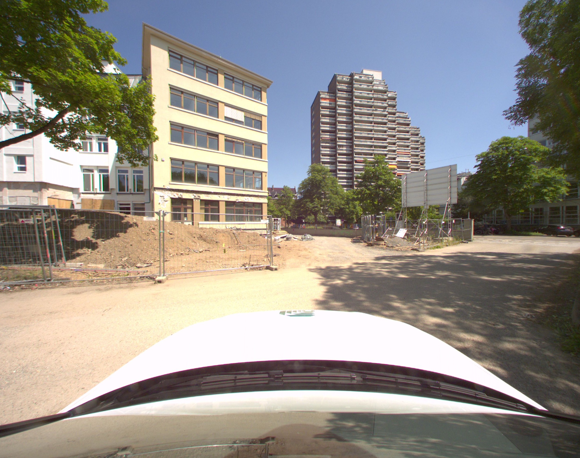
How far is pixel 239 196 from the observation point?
91.0 feet

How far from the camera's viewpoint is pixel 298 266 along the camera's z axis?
337 inches

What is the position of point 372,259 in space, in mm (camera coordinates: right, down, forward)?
(3799, 1529, 10535)

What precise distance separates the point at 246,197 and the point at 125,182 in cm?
1471

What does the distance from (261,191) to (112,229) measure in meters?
20.0

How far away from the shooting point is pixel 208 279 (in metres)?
6.51

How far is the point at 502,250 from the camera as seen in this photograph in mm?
12734

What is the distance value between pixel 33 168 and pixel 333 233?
3458cm

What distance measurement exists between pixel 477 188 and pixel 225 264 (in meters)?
38.1

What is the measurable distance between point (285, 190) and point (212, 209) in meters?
22.1

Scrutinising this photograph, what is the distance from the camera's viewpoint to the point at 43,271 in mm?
6122

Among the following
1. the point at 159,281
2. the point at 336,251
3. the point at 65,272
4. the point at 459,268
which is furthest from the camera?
the point at 336,251

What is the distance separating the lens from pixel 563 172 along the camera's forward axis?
23.1ft

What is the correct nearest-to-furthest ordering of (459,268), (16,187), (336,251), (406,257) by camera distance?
(459,268)
(406,257)
(336,251)
(16,187)

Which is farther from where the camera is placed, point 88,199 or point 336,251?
point 88,199

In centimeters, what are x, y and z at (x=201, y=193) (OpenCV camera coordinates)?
(-1066, -394, 2497)

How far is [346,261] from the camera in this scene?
32.5 ft

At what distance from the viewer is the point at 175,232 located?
13.4 m

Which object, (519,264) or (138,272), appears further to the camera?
(519,264)

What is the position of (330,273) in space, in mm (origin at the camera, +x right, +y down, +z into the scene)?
(1210, 1507, 7174)

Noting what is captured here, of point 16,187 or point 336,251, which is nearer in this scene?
point 336,251

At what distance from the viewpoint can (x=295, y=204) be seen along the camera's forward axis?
41029mm

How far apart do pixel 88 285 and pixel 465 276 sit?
10689 mm
